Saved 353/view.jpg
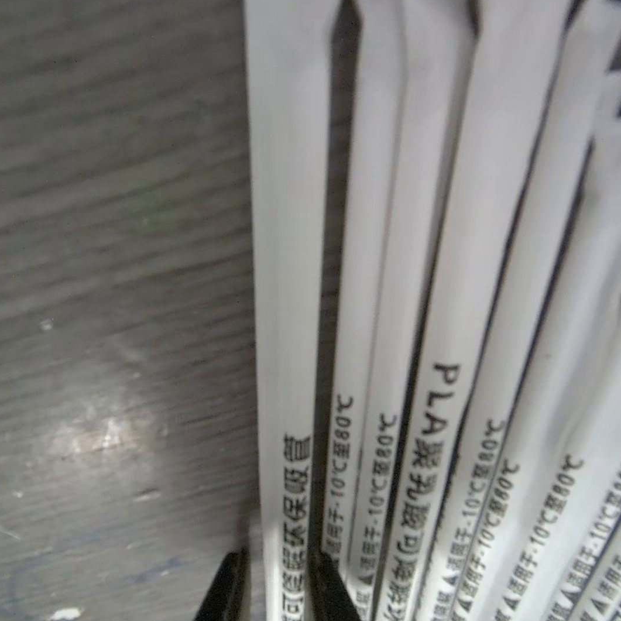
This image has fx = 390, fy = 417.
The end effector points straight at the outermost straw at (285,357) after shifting 2 mm to the left and 52 mm up.
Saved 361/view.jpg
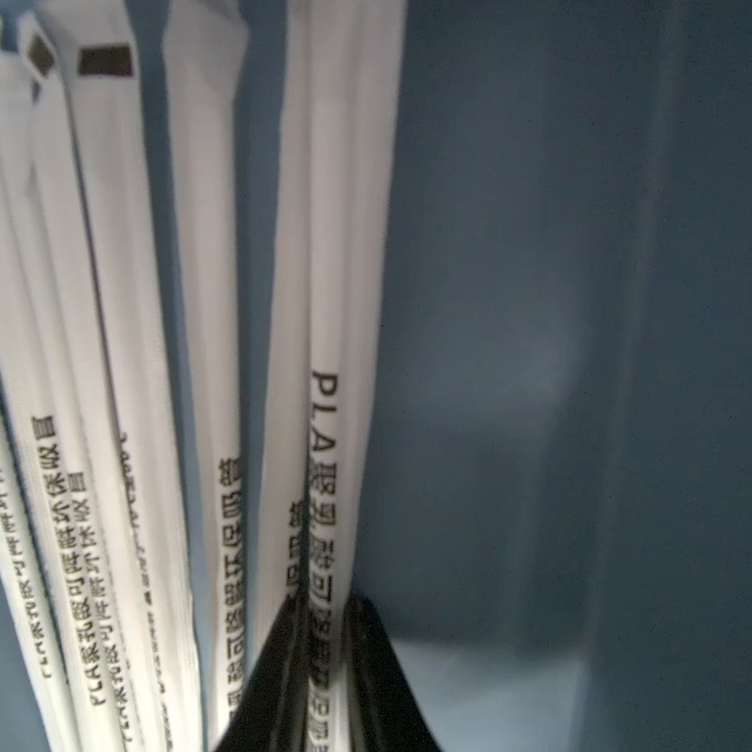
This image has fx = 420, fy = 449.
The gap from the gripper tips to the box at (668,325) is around 82 mm.
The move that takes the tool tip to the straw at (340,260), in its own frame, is 1 mm to the left, 73 mm up and 9 mm forward.
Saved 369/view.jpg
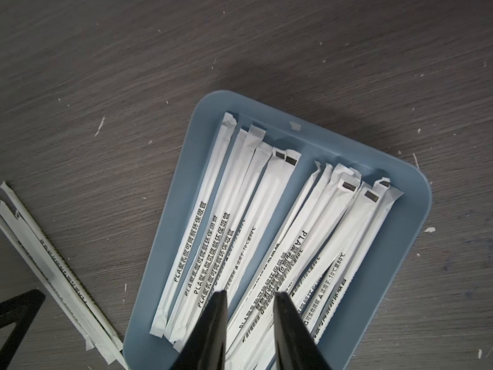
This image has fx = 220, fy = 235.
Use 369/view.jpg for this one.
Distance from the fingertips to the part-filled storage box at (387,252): 133 mm.
